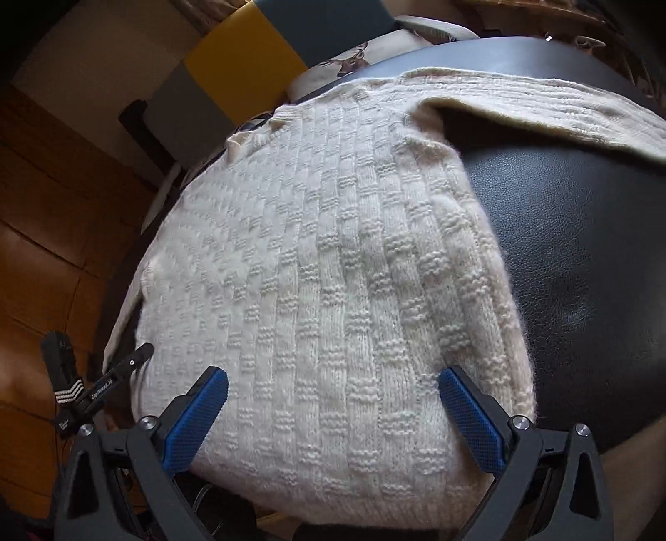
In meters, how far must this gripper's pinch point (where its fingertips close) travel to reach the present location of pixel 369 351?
0.020

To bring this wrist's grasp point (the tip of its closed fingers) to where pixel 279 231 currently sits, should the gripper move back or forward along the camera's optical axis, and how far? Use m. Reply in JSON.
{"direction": "forward", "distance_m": 0.072}

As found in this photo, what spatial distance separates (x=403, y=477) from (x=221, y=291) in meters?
0.198

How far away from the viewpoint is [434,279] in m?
0.117

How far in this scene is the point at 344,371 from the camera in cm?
12.7

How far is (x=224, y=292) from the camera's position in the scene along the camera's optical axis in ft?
0.690

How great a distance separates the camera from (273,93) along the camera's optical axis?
0.741 metres

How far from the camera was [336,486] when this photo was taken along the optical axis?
0.329 ft

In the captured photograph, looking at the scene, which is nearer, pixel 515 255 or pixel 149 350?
pixel 515 255

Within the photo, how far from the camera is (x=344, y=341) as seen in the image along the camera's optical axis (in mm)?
134

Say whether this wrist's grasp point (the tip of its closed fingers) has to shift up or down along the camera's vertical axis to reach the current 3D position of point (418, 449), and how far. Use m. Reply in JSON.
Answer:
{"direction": "down", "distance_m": 0.031}

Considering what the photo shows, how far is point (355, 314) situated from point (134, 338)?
41.8 centimetres

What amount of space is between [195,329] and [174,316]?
0.207 ft

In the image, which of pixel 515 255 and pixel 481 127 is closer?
pixel 515 255

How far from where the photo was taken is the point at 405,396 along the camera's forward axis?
4.18 inches

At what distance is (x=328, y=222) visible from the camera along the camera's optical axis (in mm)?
175

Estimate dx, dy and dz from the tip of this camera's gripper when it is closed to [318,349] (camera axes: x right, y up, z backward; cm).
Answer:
(-0.8, 0.4, -1.1)

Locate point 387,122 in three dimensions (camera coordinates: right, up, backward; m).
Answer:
(0.051, 0.154, -0.192)

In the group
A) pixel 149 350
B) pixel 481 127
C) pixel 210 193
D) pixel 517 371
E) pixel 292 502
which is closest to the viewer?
pixel 517 371

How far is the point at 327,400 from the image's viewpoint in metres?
0.124

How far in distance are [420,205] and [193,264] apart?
0.837ft

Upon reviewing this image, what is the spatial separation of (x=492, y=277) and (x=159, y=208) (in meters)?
1.138

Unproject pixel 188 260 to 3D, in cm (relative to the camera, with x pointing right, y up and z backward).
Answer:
(-17.7, 3.9, -28.3)

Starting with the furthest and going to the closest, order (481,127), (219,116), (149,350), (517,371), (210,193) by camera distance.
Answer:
(219,116)
(210,193)
(149,350)
(481,127)
(517,371)

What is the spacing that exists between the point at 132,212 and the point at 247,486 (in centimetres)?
168.2

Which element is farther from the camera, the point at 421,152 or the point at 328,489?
the point at 421,152

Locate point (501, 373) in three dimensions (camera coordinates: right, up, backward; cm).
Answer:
(7.1, -3.4, -8.6)
